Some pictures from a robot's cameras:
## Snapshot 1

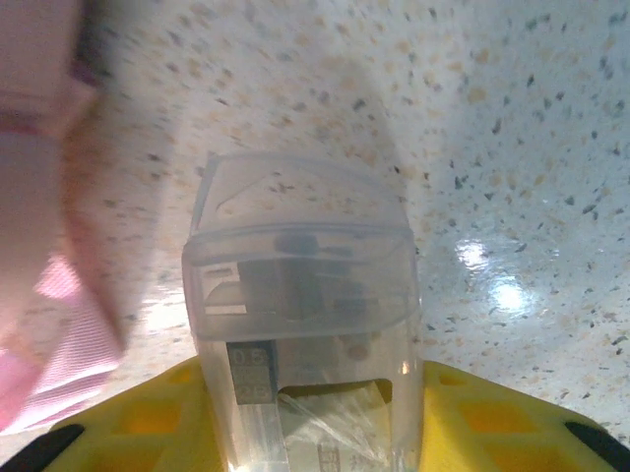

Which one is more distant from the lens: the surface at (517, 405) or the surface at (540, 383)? The surface at (540, 383)
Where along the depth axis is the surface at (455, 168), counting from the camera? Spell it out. Four inches
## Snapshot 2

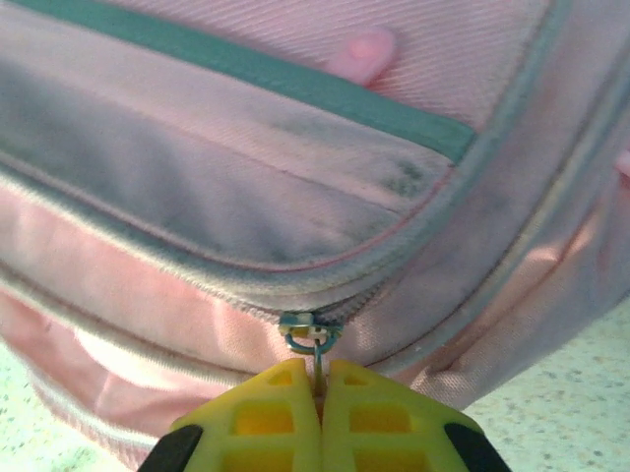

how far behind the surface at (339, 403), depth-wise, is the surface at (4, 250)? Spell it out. Two inches
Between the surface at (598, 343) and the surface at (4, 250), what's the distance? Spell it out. Ten inches
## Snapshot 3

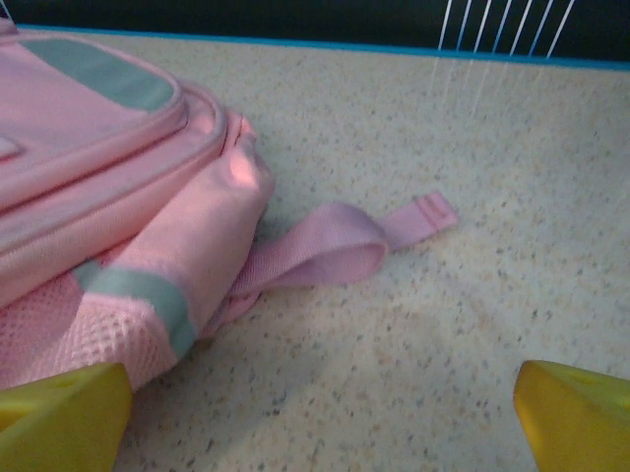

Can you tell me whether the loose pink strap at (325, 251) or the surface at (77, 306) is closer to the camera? The surface at (77, 306)
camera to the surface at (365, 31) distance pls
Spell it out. Sixteen inches
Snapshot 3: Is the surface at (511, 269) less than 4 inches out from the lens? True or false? False
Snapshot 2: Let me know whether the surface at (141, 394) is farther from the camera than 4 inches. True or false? True
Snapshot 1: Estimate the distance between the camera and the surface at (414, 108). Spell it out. Four inches
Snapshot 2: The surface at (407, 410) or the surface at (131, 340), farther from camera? The surface at (131, 340)
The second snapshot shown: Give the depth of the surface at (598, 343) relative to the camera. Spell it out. Seven inches
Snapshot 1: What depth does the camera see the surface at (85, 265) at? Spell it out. Five inches
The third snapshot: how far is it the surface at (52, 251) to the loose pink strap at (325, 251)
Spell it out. Four inches
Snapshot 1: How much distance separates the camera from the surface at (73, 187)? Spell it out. Five inches
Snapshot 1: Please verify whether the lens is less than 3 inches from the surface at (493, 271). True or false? False
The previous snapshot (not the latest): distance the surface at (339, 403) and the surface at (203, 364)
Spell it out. Two inches
